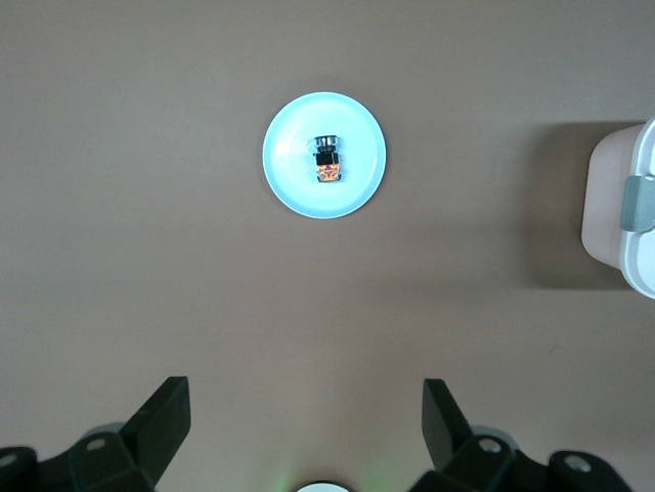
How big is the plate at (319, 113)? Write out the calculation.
True size ≈ 18.6 cm
Edge pixels: (324, 92), (324, 218)
Size in pixels = 218 − 92 = 126 px
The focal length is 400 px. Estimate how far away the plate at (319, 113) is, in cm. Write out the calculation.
Distance = focal length × true size / size in pixels = 400 × 18.6 / 126 = 59.0 cm
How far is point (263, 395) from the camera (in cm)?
68.9
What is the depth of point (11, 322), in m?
0.68
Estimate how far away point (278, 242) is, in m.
0.64
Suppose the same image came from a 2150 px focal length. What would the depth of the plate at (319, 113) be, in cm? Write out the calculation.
Distance = focal length × true size / size in pixels = 2150 × 18.6 / 126 = 317.4 cm
